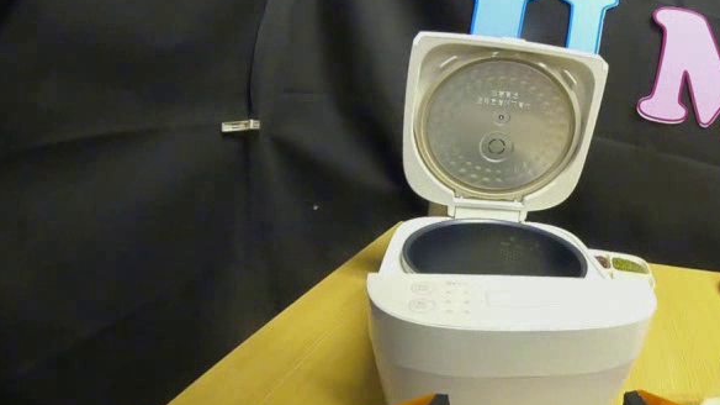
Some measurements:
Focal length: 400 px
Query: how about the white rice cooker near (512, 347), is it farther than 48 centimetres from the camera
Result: no
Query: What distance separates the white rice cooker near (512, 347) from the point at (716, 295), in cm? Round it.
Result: 60 centimetres
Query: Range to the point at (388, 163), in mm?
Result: 915 millimetres
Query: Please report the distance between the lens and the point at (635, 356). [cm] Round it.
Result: 23 centimetres
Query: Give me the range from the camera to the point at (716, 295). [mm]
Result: 479 millimetres
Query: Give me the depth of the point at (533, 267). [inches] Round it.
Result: 18 inches
